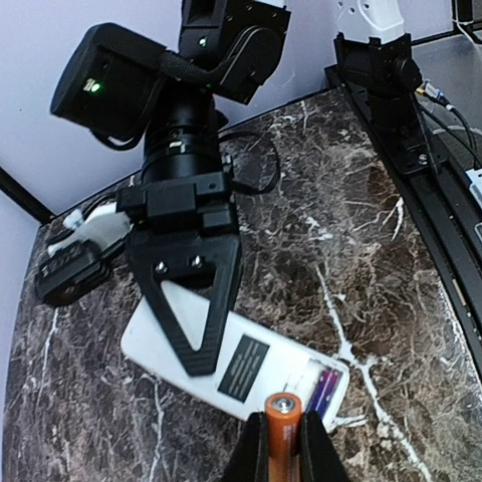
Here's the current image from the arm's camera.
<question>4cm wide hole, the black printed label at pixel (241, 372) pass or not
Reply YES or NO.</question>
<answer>YES</answer>
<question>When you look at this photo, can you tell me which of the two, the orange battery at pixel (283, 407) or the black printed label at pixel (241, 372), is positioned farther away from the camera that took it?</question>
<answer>The black printed label is further.</answer>
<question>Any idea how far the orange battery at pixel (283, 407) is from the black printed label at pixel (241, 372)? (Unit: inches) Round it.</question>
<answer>The distance is about 4in.</answer>
